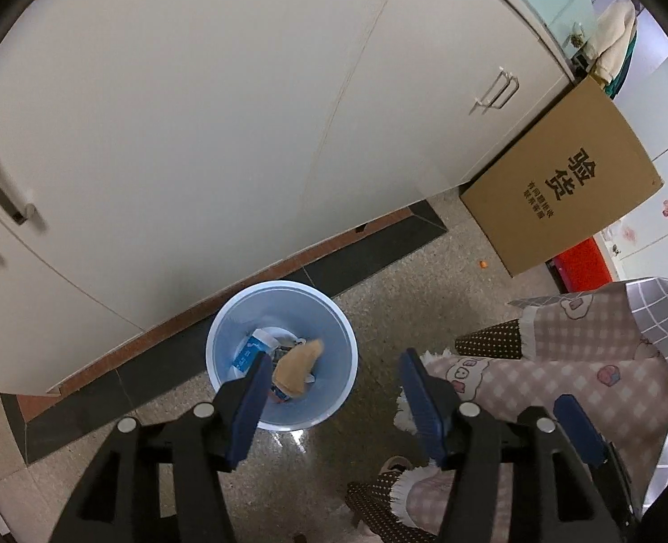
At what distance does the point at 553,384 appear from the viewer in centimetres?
19.2

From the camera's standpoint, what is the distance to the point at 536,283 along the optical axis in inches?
43.41

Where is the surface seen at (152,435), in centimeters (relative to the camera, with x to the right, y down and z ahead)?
(-5.6, 4.9, 5.9)

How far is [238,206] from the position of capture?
14.27 inches

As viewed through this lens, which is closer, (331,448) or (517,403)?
(517,403)

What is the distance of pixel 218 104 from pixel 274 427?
1.370ft

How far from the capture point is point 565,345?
28.1 centimetres

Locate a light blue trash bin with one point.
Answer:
[225, 345]

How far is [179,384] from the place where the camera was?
0.55 metres

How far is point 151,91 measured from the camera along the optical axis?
5.44 inches

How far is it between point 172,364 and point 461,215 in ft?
3.82

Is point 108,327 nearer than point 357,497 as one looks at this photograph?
Yes

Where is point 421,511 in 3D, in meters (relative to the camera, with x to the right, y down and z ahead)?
(0.114, 0.306, 0.240)

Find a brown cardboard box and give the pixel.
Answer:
[566, 180]

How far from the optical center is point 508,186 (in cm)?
89.6

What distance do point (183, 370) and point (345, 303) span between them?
46.8 centimetres

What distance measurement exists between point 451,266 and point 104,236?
0.99 meters

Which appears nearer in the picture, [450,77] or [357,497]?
[450,77]

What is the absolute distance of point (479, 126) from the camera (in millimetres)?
551
